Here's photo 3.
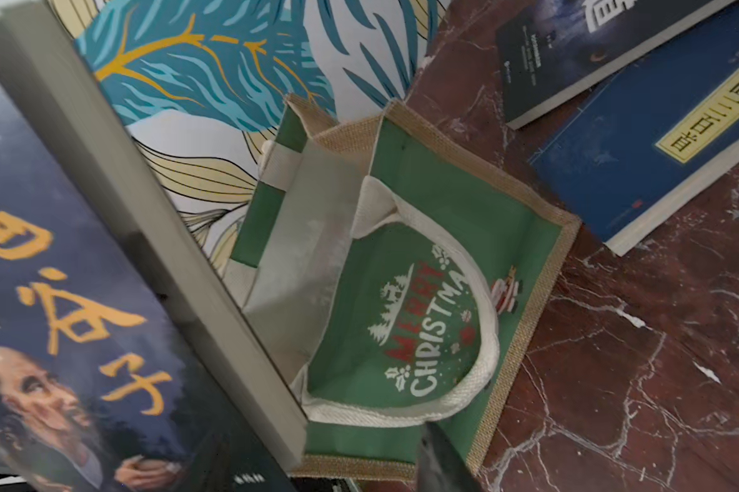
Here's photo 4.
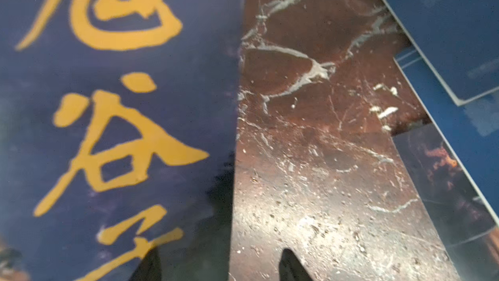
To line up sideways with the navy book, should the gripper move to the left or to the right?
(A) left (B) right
(B) right

